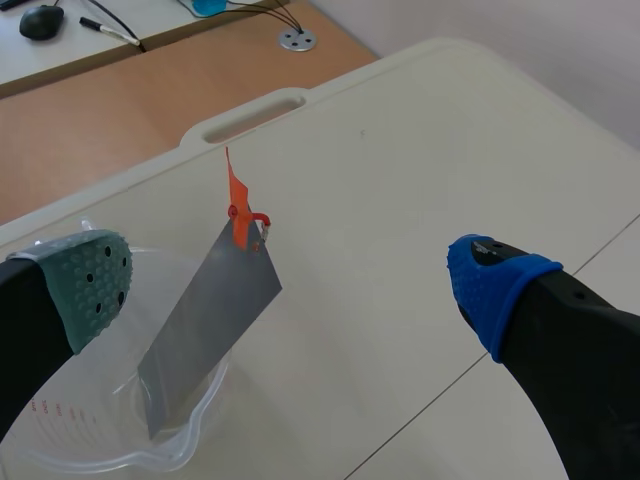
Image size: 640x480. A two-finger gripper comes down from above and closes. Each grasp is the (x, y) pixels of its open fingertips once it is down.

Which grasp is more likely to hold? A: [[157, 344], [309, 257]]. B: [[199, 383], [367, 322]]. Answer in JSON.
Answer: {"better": "A", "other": "slips"}

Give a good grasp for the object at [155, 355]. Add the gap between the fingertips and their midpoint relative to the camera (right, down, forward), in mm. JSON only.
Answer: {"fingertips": [[92, 361], [278, 257]], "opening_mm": 81, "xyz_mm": [-54, 28, 159]}

